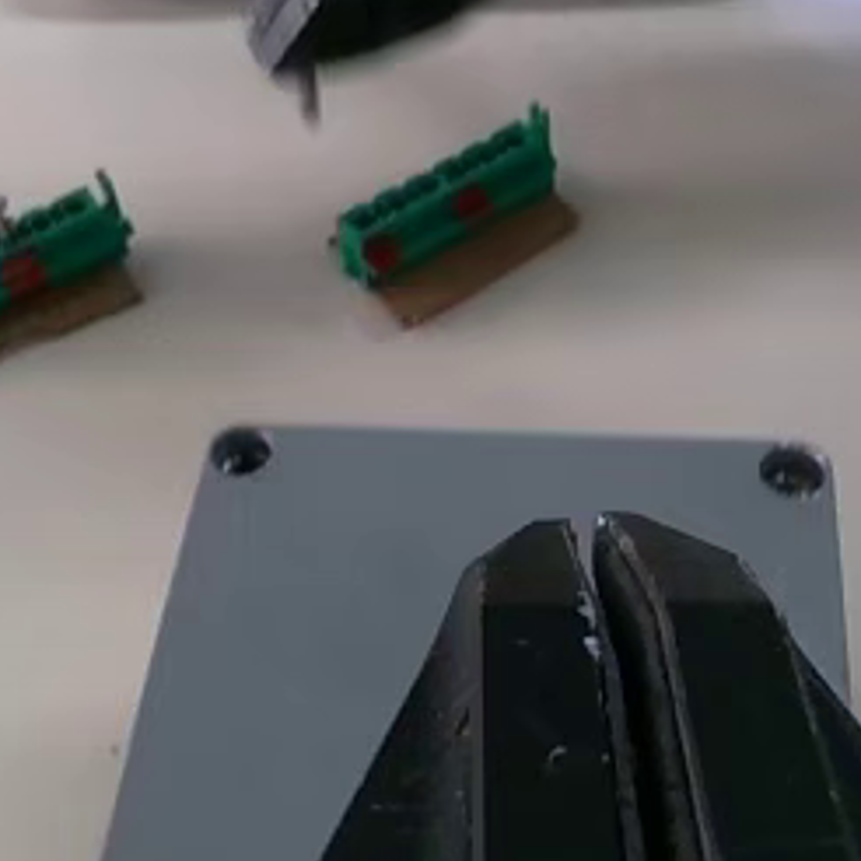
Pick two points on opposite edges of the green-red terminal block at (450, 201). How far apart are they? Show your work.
Real size ≈ 4.8 cm
Edge pixels: (342, 262), (550, 146)
Apparent size = √((550 − 342)² + (262 − 146)²) = 238 px
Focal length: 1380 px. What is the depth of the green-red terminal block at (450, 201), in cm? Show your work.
Distance from the camera = focal length × real size ÷ apparent size = 1380 × 4.8 ÷ 238 = 27.8 cm
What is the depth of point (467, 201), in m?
0.272
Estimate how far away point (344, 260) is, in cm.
27.4
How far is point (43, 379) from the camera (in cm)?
26.9
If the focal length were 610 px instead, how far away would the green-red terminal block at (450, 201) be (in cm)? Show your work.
Distance from the camera = focal length × real size ÷ apparent size = 610 × 4.8 ÷ 238 = 12.3 cm
